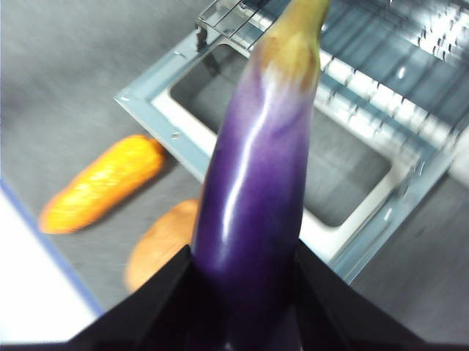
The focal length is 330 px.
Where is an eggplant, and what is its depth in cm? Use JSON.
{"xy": [246, 232], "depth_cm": 9.2}
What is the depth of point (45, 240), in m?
0.35
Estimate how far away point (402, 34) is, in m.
0.37
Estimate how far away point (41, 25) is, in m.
0.47
